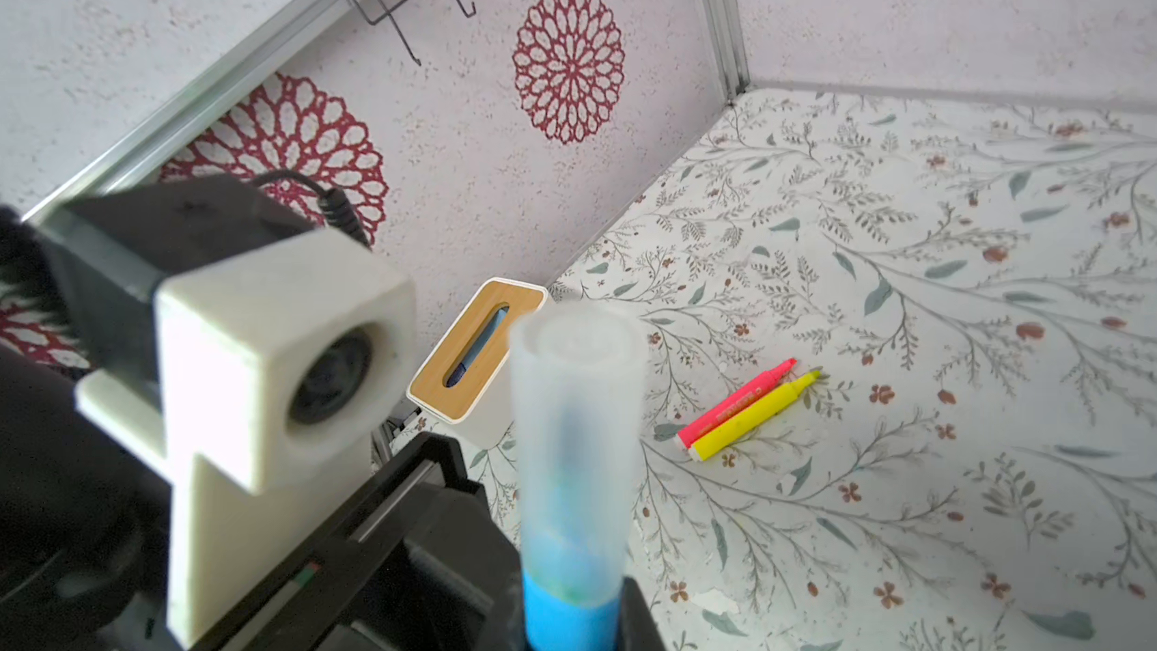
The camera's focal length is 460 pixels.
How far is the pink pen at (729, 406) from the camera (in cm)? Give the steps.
True span ≈ 11.8 cm
Edge pixels: (681, 440), (797, 360)
Apparent span = √((797 - 681)² + (440 - 360)²) = 141 px
Depth = focal length · true span / apparent span = 460 · 11.8 / 141 = 38.5 cm
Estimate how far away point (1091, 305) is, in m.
0.321
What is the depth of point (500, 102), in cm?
57.1
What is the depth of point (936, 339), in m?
0.356
